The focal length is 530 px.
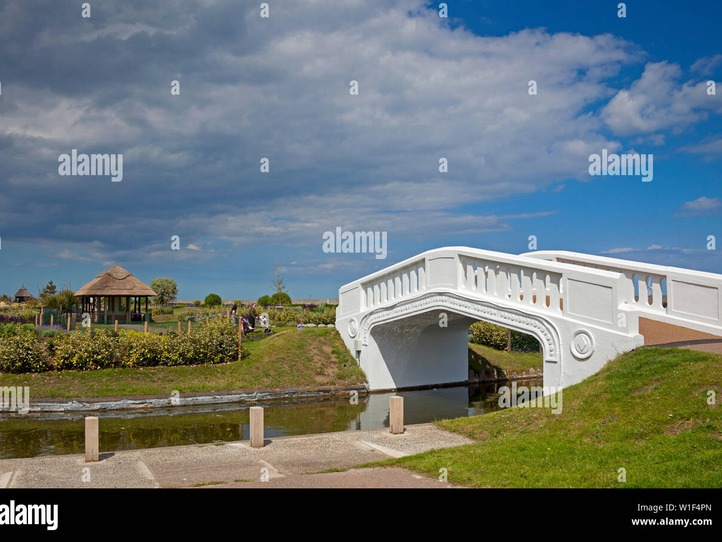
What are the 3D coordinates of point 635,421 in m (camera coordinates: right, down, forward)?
(4.46, 2.45, 8.67)

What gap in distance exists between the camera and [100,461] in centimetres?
965

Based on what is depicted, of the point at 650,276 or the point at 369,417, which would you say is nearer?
the point at 650,276

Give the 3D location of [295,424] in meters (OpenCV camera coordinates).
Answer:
(-1.90, 4.47, 15.38)

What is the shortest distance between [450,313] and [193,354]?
33.0 feet

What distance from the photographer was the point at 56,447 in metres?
12.5

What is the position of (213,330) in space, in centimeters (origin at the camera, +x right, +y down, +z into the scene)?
(-607, 246, 2176)

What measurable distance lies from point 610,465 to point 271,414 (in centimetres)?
1161

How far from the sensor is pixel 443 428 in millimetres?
12038

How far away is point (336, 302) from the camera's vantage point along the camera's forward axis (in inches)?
2602

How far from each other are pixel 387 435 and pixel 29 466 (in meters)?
6.86

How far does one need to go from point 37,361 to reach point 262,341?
30.4ft

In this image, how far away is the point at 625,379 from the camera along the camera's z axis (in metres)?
10.1

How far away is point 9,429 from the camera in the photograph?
1449 centimetres

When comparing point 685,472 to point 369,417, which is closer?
point 685,472

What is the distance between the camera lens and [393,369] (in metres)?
22.4

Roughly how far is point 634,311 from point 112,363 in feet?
56.9

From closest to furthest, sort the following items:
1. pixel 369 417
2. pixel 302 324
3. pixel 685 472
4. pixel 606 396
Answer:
pixel 685 472
pixel 606 396
pixel 369 417
pixel 302 324

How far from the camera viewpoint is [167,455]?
982 cm

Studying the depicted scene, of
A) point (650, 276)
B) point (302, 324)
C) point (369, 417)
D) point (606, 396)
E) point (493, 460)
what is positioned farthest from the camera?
point (302, 324)

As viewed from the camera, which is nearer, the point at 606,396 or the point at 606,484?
the point at 606,484

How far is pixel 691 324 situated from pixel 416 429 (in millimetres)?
6799

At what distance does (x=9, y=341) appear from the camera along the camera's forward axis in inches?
746
